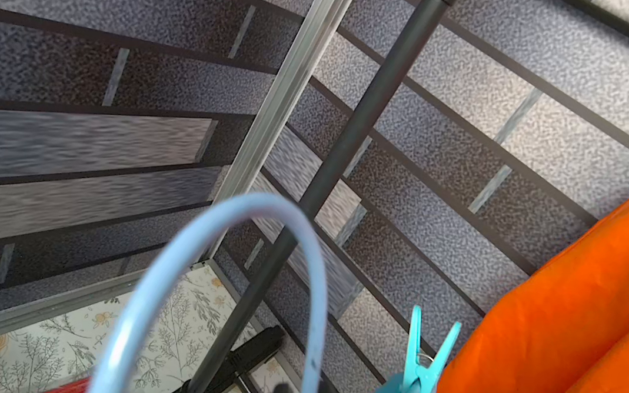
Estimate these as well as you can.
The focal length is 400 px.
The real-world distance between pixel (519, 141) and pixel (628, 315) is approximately 0.21 meters.
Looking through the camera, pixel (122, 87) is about 0.44 meters away.
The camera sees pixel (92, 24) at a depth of 0.37 meters.
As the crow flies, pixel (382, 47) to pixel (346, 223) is 0.25 meters.
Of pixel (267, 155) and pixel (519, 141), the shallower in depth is pixel (519, 141).
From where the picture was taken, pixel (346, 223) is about 0.63 meters away.
